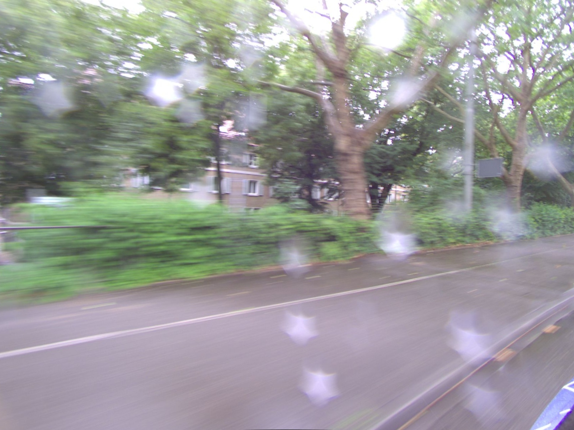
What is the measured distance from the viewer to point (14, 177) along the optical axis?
1608cm

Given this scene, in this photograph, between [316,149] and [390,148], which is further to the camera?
[316,149]

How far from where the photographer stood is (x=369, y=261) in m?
9.11

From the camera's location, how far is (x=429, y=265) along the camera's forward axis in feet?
28.6

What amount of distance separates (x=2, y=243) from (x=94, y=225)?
52.1 inches

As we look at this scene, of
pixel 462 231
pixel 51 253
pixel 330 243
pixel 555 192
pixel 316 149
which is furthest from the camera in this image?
pixel 555 192

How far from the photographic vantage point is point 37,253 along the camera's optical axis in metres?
5.54

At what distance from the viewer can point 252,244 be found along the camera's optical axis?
305 inches

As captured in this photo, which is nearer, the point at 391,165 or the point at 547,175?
the point at 391,165

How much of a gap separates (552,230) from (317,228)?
15.8m

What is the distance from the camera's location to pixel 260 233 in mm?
8181

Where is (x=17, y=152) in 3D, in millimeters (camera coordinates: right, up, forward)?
(-11002, 2469, 14609)

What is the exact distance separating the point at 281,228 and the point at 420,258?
420cm

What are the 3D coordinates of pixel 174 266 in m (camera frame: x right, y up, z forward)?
(-2.08, -0.92, 6.63)

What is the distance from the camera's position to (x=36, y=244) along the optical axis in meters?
5.59

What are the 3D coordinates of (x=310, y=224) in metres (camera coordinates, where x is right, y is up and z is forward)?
(0.57, -0.22, 8.63)

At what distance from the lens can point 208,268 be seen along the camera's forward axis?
6.92 meters

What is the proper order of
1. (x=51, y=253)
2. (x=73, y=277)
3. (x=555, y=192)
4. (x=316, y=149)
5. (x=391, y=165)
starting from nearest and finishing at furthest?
(x=51, y=253), (x=73, y=277), (x=391, y=165), (x=316, y=149), (x=555, y=192)

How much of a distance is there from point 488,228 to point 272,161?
49.4 feet

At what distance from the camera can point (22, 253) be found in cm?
552

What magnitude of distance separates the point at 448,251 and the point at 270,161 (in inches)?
628

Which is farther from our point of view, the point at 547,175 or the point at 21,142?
the point at 547,175

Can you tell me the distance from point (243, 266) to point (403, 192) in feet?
30.2
